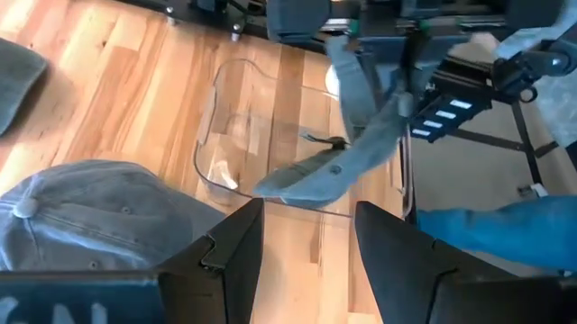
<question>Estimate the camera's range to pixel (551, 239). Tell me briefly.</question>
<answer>About 730 millimeters.</answer>
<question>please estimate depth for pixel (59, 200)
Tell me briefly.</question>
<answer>Around 260 millimeters.</answer>
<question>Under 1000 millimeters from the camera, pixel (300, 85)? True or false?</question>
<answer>true</answer>
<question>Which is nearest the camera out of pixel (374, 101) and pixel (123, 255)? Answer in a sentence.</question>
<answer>Pixel (374, 101) is closer to the camera.</answer>
